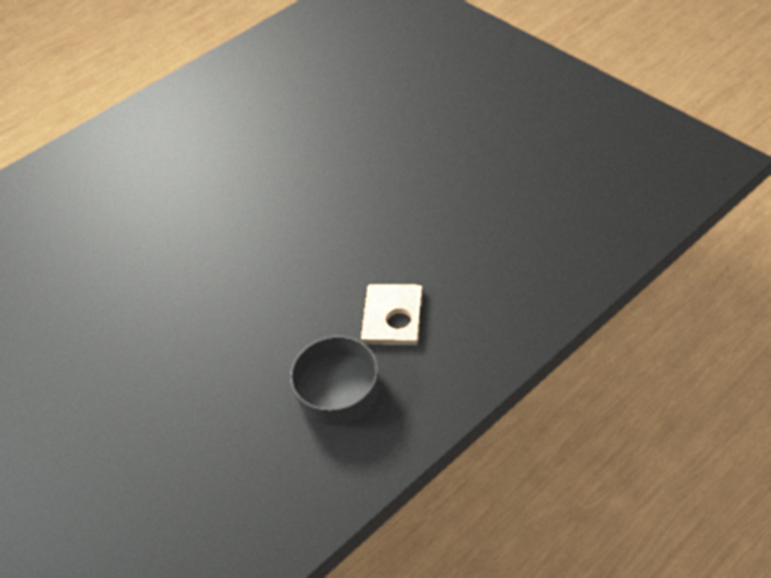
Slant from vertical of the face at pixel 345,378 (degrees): 90
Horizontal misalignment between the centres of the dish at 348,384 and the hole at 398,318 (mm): 110
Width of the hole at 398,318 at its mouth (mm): 32
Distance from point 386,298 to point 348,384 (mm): 121
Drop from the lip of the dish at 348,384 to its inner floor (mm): 32
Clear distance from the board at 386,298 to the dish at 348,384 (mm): 18
